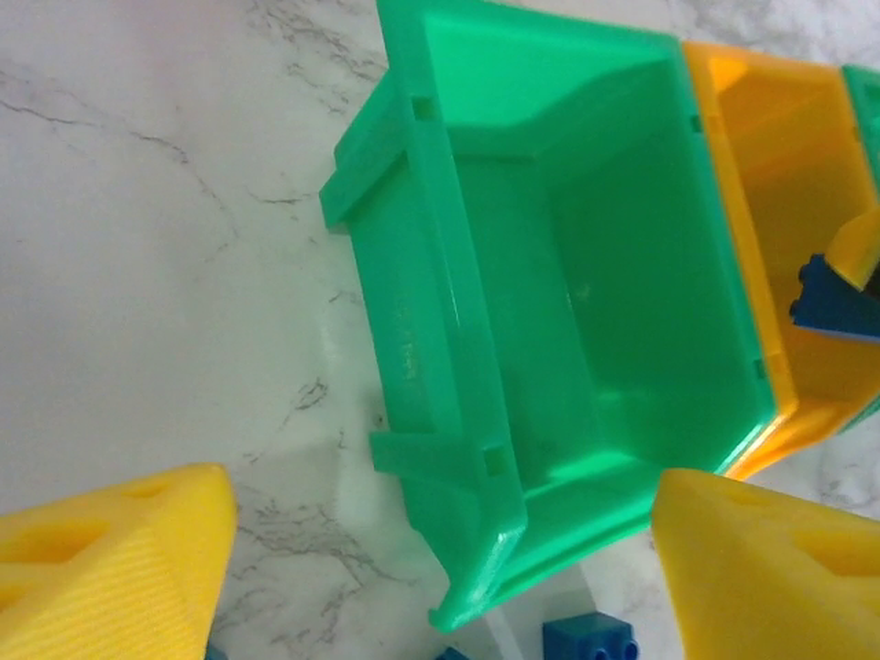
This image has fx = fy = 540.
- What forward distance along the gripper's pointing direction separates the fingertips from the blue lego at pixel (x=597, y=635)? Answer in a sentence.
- I'd say 0.054m.
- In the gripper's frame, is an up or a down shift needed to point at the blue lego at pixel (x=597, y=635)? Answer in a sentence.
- It's down in the gripper's frame.
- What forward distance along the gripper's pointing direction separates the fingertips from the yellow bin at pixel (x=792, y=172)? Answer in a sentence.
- I'd say 0.210m.
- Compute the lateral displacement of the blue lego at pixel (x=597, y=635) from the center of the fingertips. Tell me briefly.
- Estimate: 0.060m right.
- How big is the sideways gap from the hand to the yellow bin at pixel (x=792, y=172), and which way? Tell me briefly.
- Just about 0.176m right.
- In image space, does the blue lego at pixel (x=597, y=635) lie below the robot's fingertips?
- Yes.
